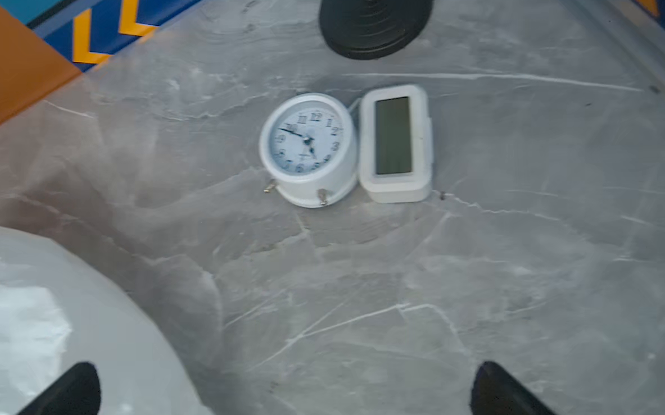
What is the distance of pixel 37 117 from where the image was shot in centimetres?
48.0

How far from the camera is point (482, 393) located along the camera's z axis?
0.101 meters

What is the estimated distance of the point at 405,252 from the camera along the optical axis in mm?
311

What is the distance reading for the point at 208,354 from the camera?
1.065 feet

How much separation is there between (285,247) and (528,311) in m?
0.183

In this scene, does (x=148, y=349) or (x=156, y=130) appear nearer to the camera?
(x=148, y=349)

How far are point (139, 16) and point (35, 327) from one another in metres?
0.417

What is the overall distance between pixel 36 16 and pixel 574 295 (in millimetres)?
628

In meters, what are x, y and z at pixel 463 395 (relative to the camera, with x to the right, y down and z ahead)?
(0.083, 0.114, 0.277)

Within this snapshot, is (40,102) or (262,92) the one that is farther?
(40,102)

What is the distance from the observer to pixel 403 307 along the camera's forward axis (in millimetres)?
301

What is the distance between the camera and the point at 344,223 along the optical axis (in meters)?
0.329

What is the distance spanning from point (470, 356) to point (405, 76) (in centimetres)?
22.3

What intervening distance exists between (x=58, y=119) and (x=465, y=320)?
0.535 metres

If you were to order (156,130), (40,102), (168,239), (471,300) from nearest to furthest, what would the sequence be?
(471,300)
(168,239)
(156,130)
(40,102)

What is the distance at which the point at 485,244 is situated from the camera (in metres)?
0.300

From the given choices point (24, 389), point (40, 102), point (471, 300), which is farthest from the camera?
point (40, 102)

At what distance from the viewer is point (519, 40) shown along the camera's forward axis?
1.111 ft

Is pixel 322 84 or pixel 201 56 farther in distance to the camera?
pixel 201 56

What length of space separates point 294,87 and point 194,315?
23.0cm

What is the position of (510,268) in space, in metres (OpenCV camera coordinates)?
(0.122, 0.038, 0.292)

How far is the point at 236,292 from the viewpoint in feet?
1.098

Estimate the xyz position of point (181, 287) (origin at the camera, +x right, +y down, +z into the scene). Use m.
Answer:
(-0.144, 0.069, 0.349)
